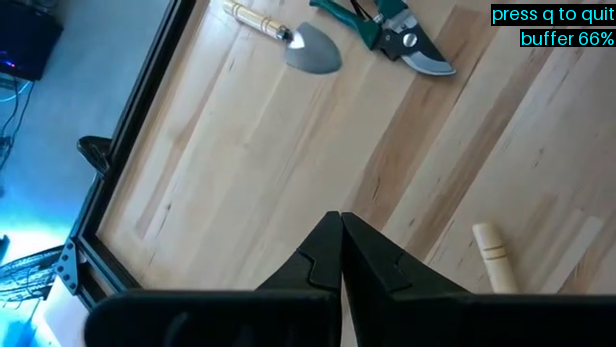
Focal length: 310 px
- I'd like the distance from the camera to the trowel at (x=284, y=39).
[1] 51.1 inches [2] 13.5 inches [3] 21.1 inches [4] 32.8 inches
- [2] 13.5 inches
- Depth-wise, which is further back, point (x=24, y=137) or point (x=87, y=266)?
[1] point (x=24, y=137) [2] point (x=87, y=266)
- [1] point (x=24, y=137)
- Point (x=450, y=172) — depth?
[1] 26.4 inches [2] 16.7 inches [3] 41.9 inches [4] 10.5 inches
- [4] 10.5 inches
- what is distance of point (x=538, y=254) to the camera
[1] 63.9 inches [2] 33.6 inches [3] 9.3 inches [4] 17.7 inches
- [3] 9.3 inches
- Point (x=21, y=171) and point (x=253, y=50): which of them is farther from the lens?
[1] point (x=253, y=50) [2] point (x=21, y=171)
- [2] point (x=21, y=171)
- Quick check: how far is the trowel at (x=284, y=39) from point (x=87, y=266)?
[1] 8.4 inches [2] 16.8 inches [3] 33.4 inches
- [2] 16.8 inches
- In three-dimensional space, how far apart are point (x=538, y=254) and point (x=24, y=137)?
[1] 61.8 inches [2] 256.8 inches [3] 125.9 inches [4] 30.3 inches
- [3] 125.9 inches
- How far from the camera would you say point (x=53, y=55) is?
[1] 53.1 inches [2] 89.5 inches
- [2] 89.5 inches
